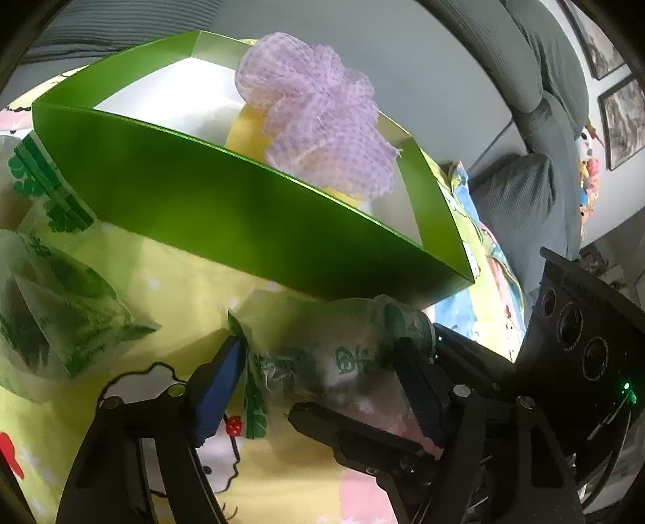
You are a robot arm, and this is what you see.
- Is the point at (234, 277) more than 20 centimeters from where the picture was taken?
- no
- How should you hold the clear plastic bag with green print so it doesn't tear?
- Pinch it gently, without squeezing hard.
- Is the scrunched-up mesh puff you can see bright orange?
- No, it's pale purple.
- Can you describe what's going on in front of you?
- An open green box with a purple mesh puff and something yellow inside sits on a colourful cartoon-print cloth. Clear bags with green printing lie nearby, with black gripper parts reaching in at the bottom. Behind them are a grey sofa and framed pictures on a white wall.
